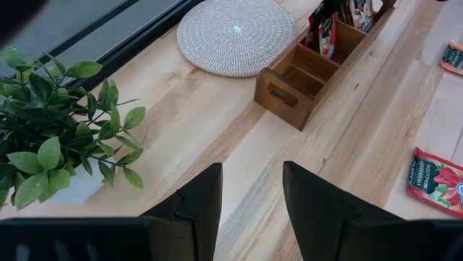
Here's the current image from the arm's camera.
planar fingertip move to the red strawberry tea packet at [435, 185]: 22 cm right / 9 cm down
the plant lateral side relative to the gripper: left
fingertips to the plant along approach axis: 5 cm
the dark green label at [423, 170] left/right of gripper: right
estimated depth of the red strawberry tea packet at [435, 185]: 27 cm
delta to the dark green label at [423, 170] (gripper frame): 21 cm right / 8 cm down / 15 cm forward
